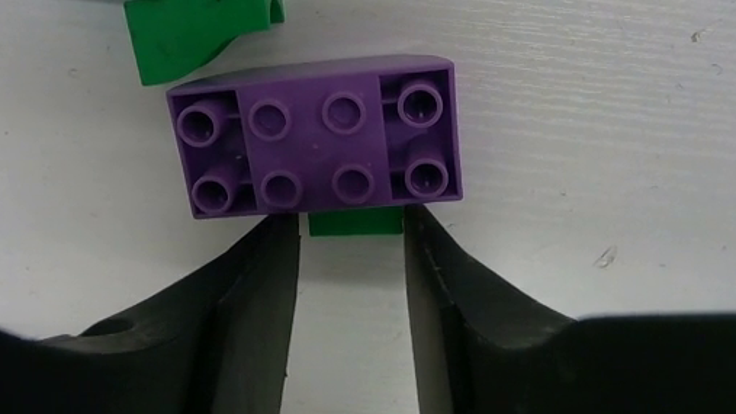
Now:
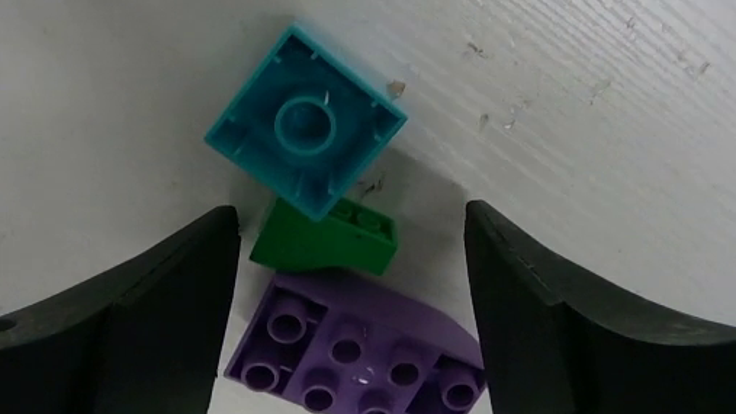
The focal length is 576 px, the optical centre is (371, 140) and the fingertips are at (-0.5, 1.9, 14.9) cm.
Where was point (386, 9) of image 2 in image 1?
out of view
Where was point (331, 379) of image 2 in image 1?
[283, 162]
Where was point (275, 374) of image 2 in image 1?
[221, 183]
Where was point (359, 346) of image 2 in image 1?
[280, 107]
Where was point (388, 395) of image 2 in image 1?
[348, 148]
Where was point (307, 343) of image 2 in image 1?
[242, 140]
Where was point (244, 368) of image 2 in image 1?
[193, 193]
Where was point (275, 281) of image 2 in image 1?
[172, 92]
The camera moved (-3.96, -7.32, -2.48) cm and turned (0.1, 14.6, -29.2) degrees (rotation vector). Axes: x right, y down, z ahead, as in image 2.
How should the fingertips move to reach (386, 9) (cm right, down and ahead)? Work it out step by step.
Match in image 1: out of view, so can't triangulate
Depth ≈ 13.7 cm
Right of the camera = (x - centre x) × depth / focal length = (386 - 371) × 13.7 / 576 = 0.4 cm
Down from the camera = (y - centre y) × depth / focal length = (9 - 140) × 13.7 / 576 = -3.1 cm
From the fingertips = (right, down, depth) - fingertips = (0.4, -3.1, 13.7) - (-0.5, 1.9, 14.9) = (0.9, -5.0, -1.2) cm
If I closed now, would that point be between the fingertips? no
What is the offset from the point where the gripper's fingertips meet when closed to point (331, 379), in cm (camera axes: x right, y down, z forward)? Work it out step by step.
Match in image 1: (283, 162)
Lens distortion: small
Corrected for the turn = (283, 162) rotated by (-0.1, -14.6, 29.2) degrees = (130, 77)
Disparity in y = 77 - 379 = -302 px
Pixels from centre = 77 - 140 = -63 px
Depth = (focal length × move down - pixels from centre × move ahead) / disparity = (576 × (-7.32) - (-63) × (-2.48)) / (-302) = (-4216.32 - 156.24) / (-302) = -4372.56 / (-302) = 14.5 cm
Right of the camera = (x - centre x) × depth / focal length = (331 - 371) × 14.5 / 576 = -1.0 cm
Down from the camera = (y - centre y) × depth / focal length = (379 - 140) × 14.5 / 576 = 6.0 cm
From the fingertips = (right, down, depth) - fingertips = (-1.0, 6.0, 14.5) - (-0.5, 1.9, 14.9) = (-0.5, 4.1, -0.4) cm
If I closed now, would that point be between the fingertips? no
